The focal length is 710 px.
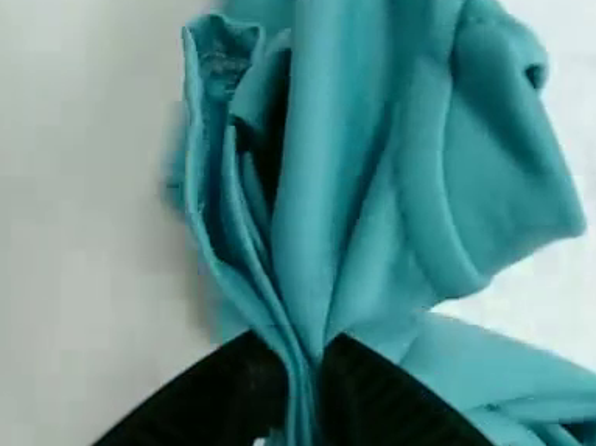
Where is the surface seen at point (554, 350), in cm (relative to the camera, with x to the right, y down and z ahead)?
(10.2, 5.1, 27.9)

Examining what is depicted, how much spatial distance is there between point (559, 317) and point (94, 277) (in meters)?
0.201

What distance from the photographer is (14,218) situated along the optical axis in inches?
12.85

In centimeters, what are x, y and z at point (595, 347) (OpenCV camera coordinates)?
(11.7, 4.9, 27.6)

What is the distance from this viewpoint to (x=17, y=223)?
0.326 metres

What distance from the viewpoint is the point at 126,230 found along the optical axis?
31.7 cm

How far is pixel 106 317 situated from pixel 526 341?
0.183 metres

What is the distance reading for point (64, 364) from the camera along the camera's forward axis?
1.071ft

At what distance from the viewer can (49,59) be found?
0.317 meters

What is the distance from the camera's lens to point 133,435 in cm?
10.2

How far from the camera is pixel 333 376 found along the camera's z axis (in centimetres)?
12.5

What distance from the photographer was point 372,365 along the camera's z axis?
12.5cm

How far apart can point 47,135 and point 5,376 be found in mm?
114

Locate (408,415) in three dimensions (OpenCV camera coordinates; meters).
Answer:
(0.017, 0.030, 0.109)

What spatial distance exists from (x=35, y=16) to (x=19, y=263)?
0.110 metres

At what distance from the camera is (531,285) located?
28.0 cm

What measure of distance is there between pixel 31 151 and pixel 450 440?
26.9 cm
